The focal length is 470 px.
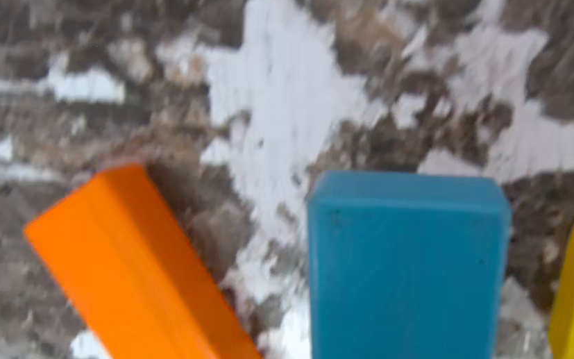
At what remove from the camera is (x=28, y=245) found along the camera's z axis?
0.496 feet

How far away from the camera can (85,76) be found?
0.436 feet

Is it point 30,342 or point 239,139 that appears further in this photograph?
point 30,342

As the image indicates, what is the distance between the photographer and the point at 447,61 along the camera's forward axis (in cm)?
10.0

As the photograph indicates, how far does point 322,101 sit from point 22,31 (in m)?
0.077

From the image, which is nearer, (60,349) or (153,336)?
(153,336)

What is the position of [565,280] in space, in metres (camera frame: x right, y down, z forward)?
(0.062, 0.021, 0.093)

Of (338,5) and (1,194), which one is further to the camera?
(1,194)

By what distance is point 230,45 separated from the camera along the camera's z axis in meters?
0.118

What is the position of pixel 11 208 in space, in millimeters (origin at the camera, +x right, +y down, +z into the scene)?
(-73, 8, 150)

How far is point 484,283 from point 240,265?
78 millimetres

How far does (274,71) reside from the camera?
115mm

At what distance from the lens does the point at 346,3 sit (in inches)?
4.17

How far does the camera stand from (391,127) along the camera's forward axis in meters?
0.107

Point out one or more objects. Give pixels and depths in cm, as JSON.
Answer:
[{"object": "orange block", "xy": [164, 330], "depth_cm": 12.4}, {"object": "loose blue block", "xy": [407, 346], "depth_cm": 6.7}]

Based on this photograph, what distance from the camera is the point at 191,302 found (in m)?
0.122

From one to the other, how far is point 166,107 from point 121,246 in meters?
0.033
